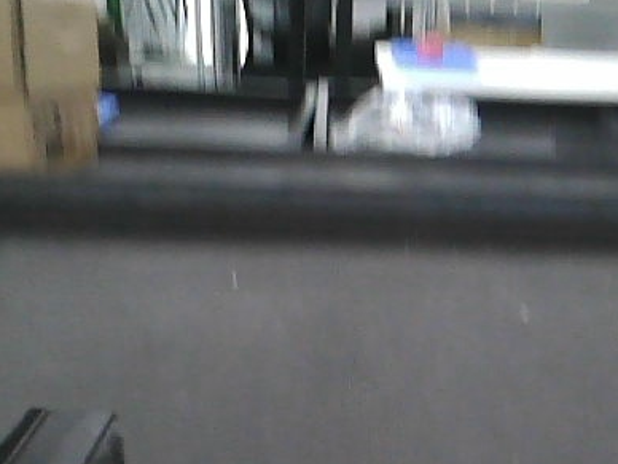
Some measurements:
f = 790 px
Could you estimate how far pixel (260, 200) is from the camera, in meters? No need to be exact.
Maybe 0.92m.
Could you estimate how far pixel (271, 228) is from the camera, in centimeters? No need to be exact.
I'd estimate 94cm.
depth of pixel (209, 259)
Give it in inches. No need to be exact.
The depth is 35in.
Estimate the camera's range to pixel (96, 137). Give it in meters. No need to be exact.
It's roughly 1.14m from the lens.
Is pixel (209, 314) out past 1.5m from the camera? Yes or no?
No
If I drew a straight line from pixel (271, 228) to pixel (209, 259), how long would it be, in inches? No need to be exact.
It's about 3in.
